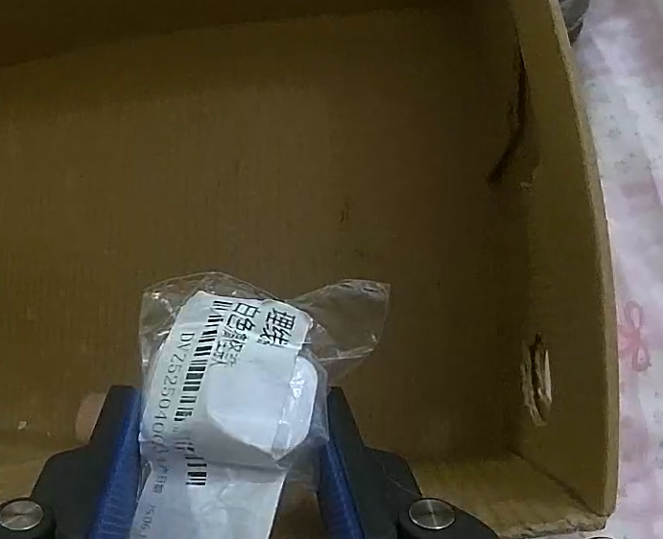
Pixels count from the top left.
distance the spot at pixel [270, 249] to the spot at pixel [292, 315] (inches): 3.8
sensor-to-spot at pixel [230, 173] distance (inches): 8.8
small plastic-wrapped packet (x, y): [236, 388]
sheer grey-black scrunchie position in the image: Not in frame
